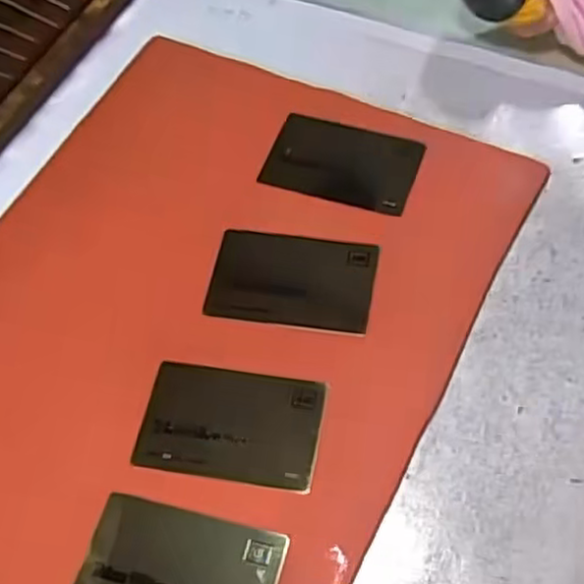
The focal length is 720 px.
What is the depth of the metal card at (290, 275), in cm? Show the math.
Opposite edges: (212, 272), (373, 292)
Actual size ≈ 8.4 cm
Apparent size = √((373 - 212)² + (292 - 272)²) = 162 px
Depth = focal length × actual size / apparent size = 720 × 8.4 / 162 = 37.3 cm
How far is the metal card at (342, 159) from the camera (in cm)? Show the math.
Opposite edges: (272, 145), (414, 181)
Actual size ≈ 8.3 cm
Apparent size = √((414 - 272)² + (181 - 145)²) = 146 px
Depth = focal length × actual size / apparent size = 720 × 8.3 / 146 = 40.9 cm
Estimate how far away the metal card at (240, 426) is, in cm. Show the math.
Opposite edges: (145, 411), (319, 439)
Actual size ≈ 8.3 cm
Apparent size = √((319 - 145)² + (439 - 411)²) = 176 px
Depth = focal length × actual size / apparent size = 720 × 8.3 / 176 = 34.0 cm
